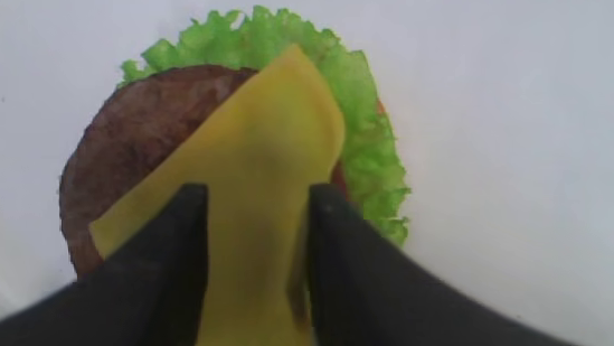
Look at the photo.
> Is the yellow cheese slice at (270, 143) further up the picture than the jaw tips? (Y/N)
Y
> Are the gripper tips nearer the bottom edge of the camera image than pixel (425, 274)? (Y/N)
N
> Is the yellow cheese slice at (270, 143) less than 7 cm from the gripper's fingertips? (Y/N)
Y
